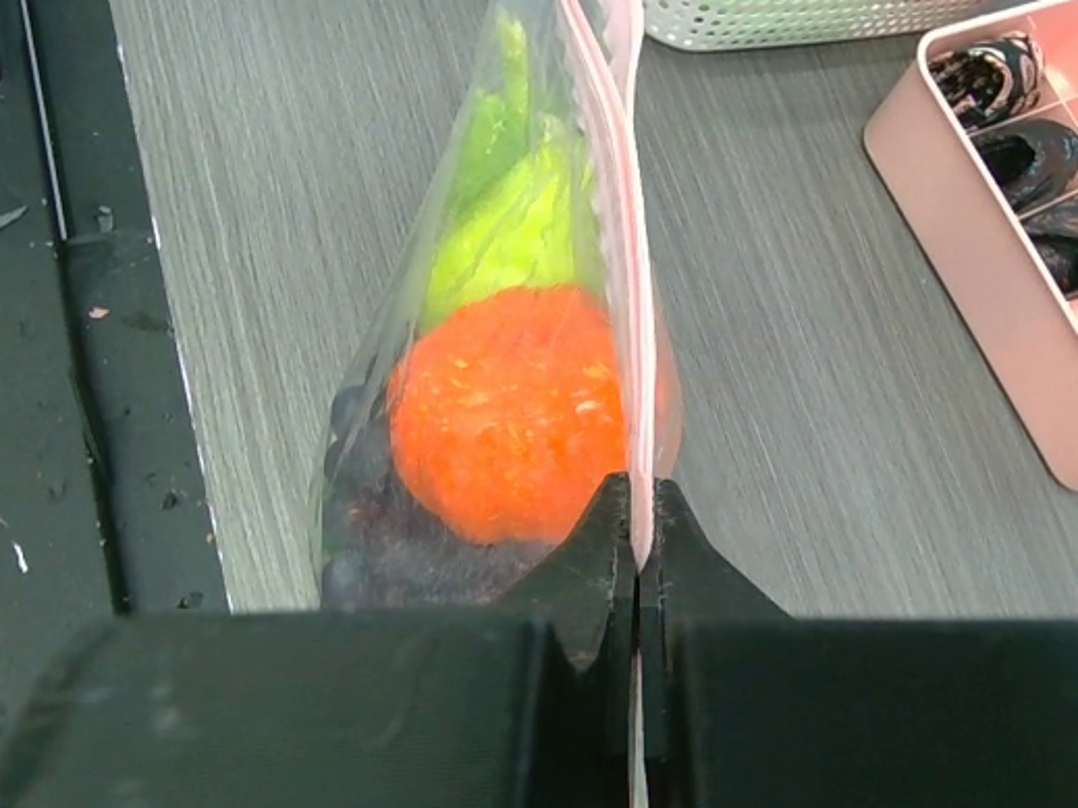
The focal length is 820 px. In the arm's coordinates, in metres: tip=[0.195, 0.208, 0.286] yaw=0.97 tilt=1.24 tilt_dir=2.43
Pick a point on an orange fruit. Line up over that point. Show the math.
Orange fruit: at (503, 401)
Where the gripper would land: (470, 615)
Offset right in the image ~ -0.020 m (measured in the arm's xy plane; from this camera angle, the point appears right of the landing spot)
Offset up in the image ~ 0.036 m
Image right, in the arm's axes = (cos(yaw), sin(yaw)) = (cos(0.97), sin(0.97)) = (0.565, 0.825)
Image up, in the arm's axes = (-sin(yaw), cos(yaw)) = (-0.825, 0.565)
Move = offset right * image right + offset up * image up = -0.020 * (0.565, 0.825) + 0.036 * (-0.825, 0.565) = (-0.041, 0.004) m
New position = tip + move = (0.195, 0.208) + (-0.041, 0.004) = (0.154, 0.212) m
Distance to move = sqrt((-0.041)**2 + 0.004**2) = 0.041 m
Lined up before moving (within 0.02 m)? 0.041 >= 0.02, so no
